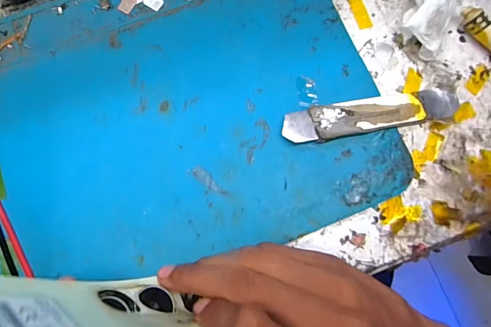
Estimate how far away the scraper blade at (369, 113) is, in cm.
24.0
